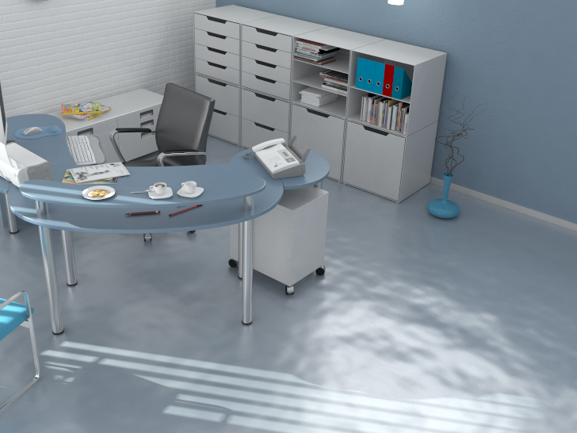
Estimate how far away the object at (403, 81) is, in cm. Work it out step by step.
Edges: (403, 68), (400, 99)
Real size: about 24.2 cm
Size in pixels = sqrt((403 - 400)^2 + (99 - 68)^2) = 31 px
Focal length: about 700 px
Depth = focal length * real size / size in pixels = 700 * 24.2 / 31 = 546.5 cm
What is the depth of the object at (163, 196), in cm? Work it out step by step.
Edges: (148, 195), (172, 191)
Real size: about 12.4 cm
Size in pixels = sqrt((172 - 148)^2 + (195 - 191)^2) = 24 px
Depth = focal length * real size / size in pixels = 700 * 12.4 / 24 = 361.7 cm
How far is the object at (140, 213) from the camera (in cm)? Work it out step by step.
Edges: (125, 214), (160, 212)
Real size: about 18.3 cm
Size in pixels = sqrt((160 - 125)^2 + (214 - 212)^2) = 35 px
Depth = focal length * real size / size in pixels = 700 * 18.3 / 35 = 366.0 cm
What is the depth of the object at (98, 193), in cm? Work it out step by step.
Edges: (81, 194), (115, 192)
Real size: about 17.0 cm
Size in pixels = sqrt((115 - 81)^2 + (194 - 192)^2) = 34 px
Depth = focal length * real size / size in pixels = 700 * 17.0 / 34 = 350.0 cm
